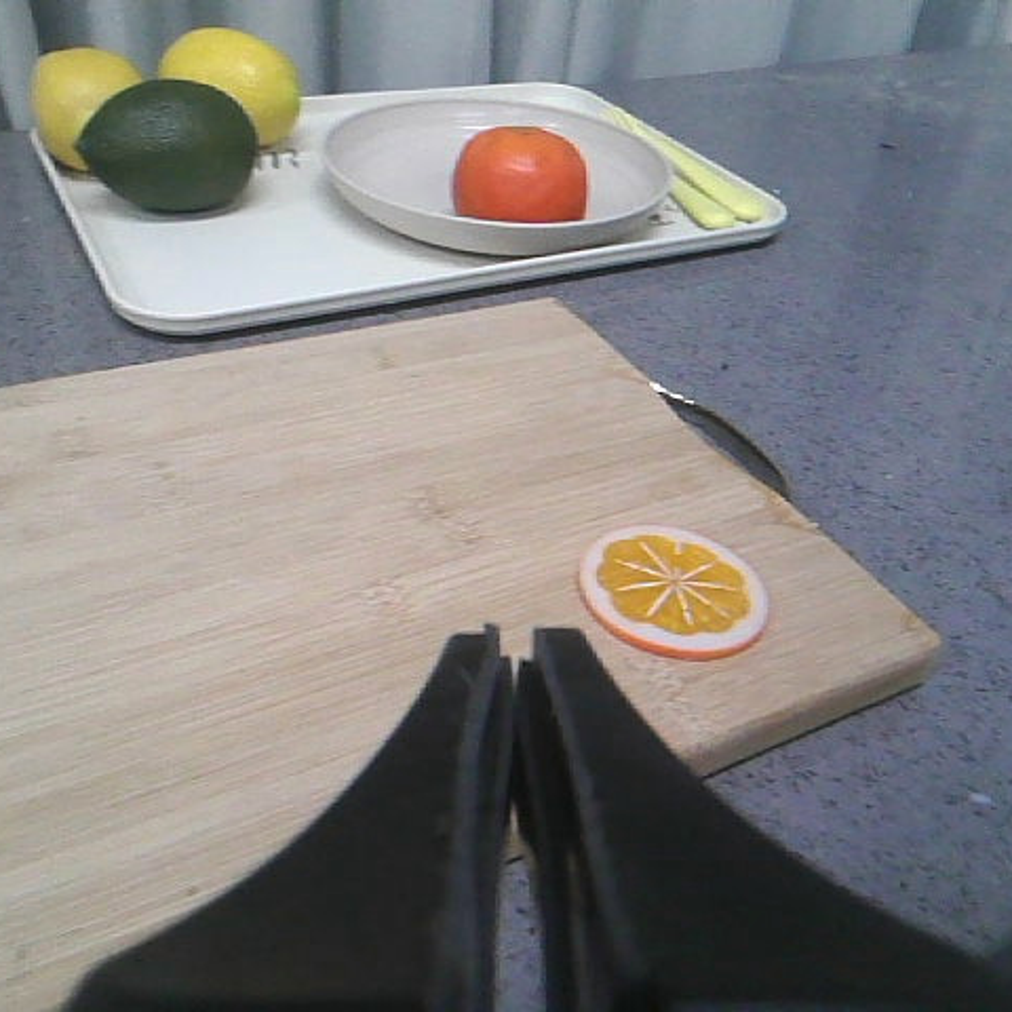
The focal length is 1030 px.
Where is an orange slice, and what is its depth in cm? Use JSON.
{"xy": [675, 593], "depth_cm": 31.5}
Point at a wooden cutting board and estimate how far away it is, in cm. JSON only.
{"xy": [220, 572], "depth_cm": 31.2}
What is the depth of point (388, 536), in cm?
33.2
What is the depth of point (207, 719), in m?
0.268
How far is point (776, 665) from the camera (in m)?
0.302
